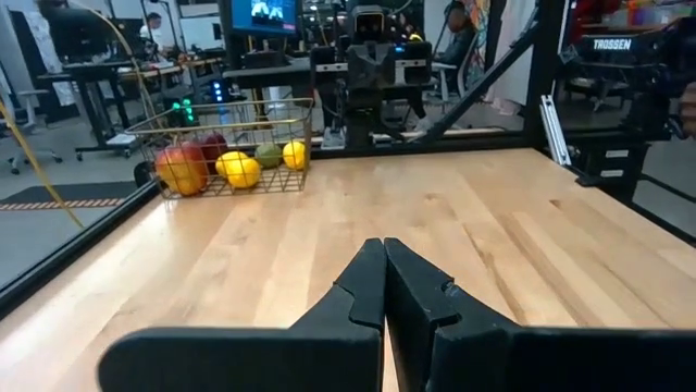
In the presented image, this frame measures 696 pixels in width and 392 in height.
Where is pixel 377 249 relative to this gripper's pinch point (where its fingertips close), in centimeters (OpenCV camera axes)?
(-0.3, -0.6, -1.4)

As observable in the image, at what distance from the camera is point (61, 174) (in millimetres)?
3794

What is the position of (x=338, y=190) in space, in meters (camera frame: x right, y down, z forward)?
(-0.020, -0.016, 0.590)

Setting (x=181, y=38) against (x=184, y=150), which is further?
(x=181, y=38)

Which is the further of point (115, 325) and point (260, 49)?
point (260, 49)

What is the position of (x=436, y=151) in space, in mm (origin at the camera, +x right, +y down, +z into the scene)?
(181, -101, 746)

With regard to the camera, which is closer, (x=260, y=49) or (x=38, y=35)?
(x=260, y=49)

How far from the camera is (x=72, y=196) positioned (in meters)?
3.17

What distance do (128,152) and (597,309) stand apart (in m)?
5.15

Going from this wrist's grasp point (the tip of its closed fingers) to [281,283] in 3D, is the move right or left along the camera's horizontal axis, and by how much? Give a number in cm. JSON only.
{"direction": "left", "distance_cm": 8.3}

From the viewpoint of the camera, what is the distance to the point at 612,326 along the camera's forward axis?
290mm

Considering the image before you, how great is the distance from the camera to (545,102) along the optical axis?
27.30 inches

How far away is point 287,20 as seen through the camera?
167.8 centimetres

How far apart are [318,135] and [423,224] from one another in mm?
426

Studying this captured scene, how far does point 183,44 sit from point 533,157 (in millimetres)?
5478

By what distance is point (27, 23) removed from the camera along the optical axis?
4.23 meters

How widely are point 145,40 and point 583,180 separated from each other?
17.652 feet

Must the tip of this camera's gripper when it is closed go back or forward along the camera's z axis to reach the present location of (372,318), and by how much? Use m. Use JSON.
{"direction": "back", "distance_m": 0.047}

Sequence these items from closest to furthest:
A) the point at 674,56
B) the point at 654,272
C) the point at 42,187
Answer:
the point at 654,272 < the point at 674,56 < the point at 42,187

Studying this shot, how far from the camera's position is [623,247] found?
389mm

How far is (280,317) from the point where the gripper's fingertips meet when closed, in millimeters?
246

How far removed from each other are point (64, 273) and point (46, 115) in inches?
222.21

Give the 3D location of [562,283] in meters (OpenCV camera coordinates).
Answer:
(0.207, 0.082, 0.342)

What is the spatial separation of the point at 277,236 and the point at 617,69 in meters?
0.77

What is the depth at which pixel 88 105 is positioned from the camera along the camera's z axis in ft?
13.91

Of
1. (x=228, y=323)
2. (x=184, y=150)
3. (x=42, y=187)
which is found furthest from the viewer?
(x=42, y=187)

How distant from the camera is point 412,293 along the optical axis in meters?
0.07
